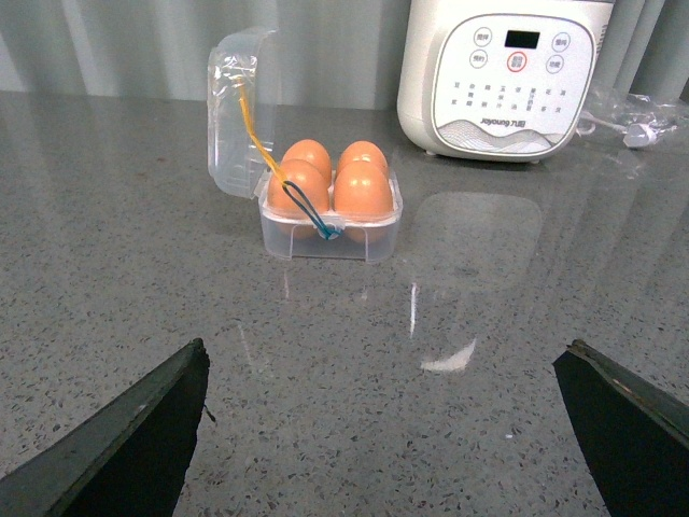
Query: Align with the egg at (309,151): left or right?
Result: Left.
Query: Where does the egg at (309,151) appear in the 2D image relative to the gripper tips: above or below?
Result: Above.
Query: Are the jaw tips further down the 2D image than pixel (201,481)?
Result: No.
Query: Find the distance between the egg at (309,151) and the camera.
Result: 0.317 metres.
